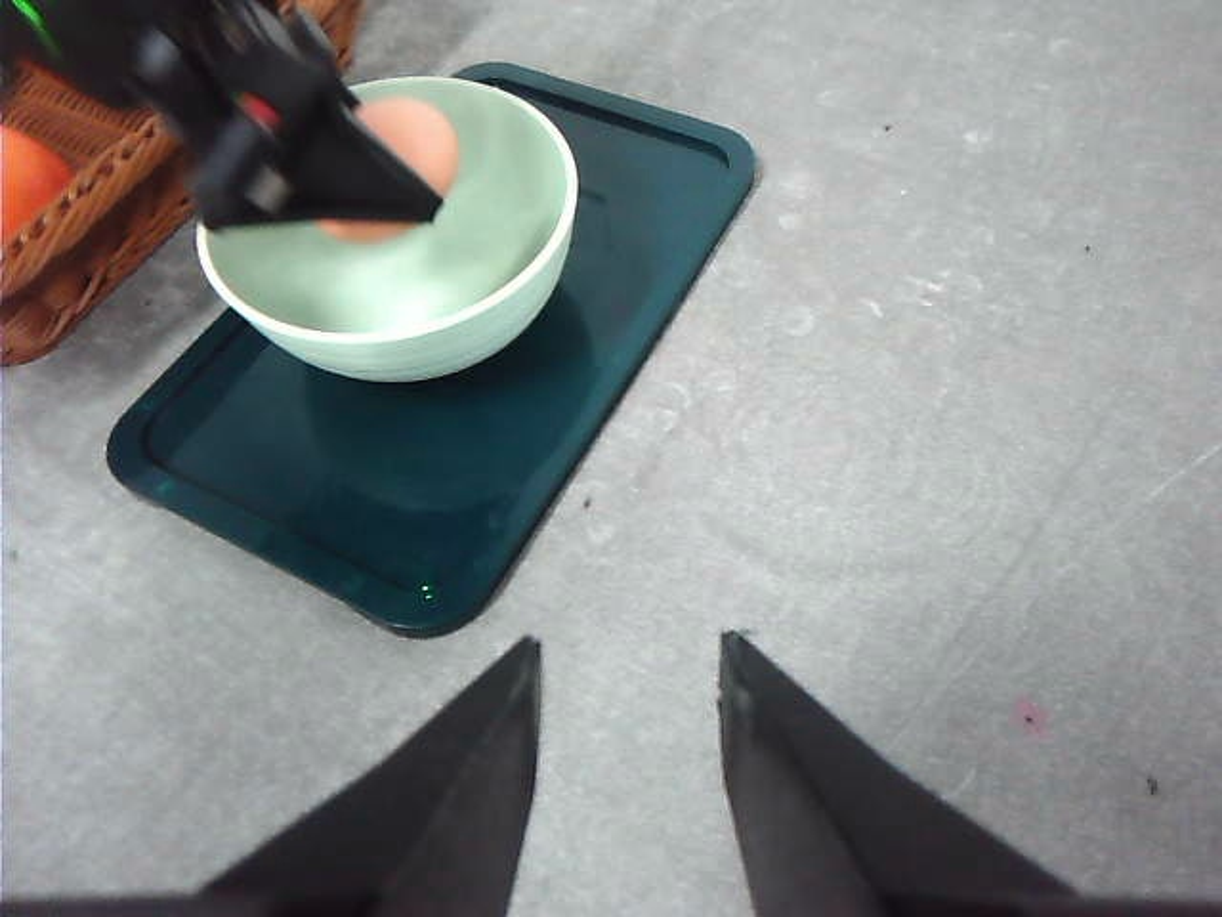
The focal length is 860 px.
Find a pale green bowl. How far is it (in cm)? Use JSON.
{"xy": [422, 304], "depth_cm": 35.0}
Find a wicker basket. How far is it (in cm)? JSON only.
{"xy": [125, 199], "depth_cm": 34.6}
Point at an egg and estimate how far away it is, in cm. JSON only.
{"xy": [409, 125], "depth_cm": 31.1}
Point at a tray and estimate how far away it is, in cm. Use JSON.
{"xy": [401, 497], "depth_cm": 31.0}
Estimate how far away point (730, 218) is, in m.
0.38
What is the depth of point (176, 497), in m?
0.31
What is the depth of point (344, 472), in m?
0.32
